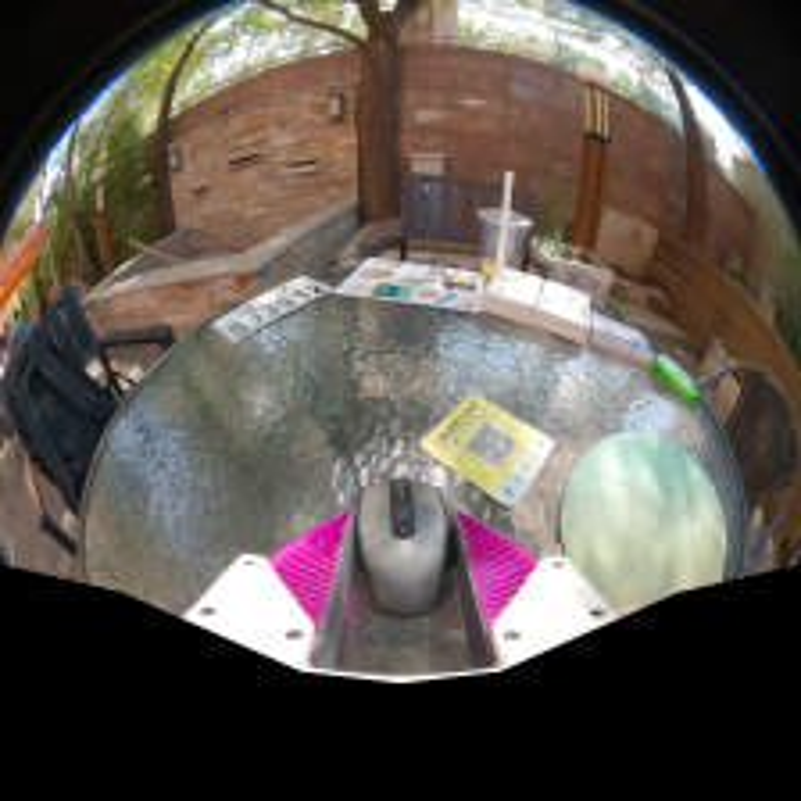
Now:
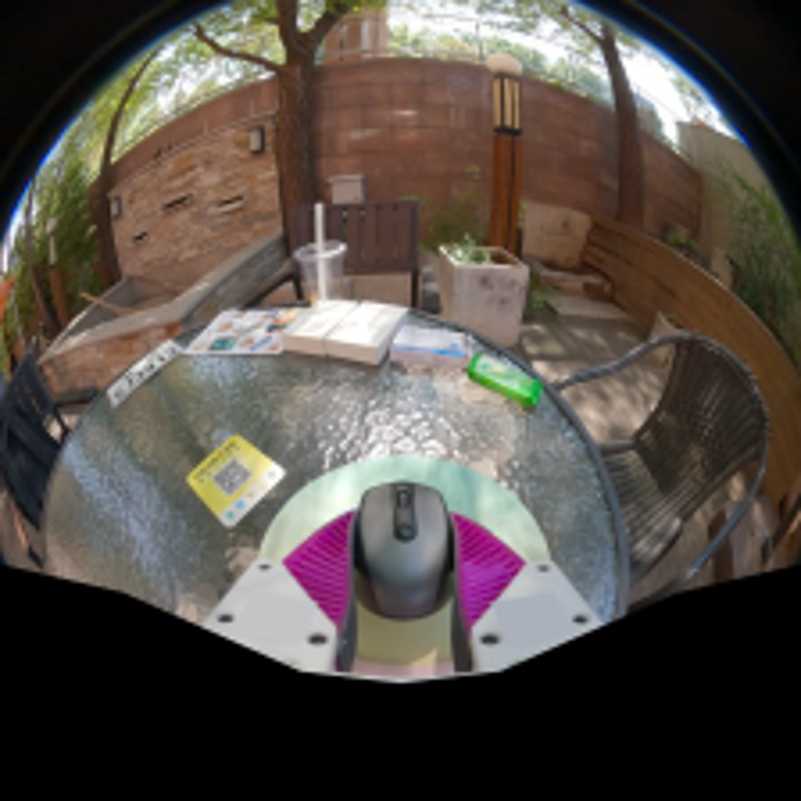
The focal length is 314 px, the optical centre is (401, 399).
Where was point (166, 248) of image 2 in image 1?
[229, 204]
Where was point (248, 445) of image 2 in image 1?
[494, 407]
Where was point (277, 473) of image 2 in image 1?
[545, 443]
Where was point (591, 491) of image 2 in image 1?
[731, 475]
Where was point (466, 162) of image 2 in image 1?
[546, 159]
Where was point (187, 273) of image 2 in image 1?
[251, 231]
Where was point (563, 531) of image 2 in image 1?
[724, 501]
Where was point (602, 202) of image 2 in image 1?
[669, 219]
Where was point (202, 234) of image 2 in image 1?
[270, 193]
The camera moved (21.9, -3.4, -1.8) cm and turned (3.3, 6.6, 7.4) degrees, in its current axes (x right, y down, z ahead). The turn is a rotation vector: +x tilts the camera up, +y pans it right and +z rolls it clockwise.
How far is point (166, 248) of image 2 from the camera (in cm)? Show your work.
In image 1: (229, 204)
Lens distortion: too large to triangulate
Estimated depth ≈ 258.0 cm
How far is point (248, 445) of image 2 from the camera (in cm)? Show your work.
In image 1: (494, 407)
Lens distortion: too large to triangulate
Estimated depth ≈ 30.7 cm
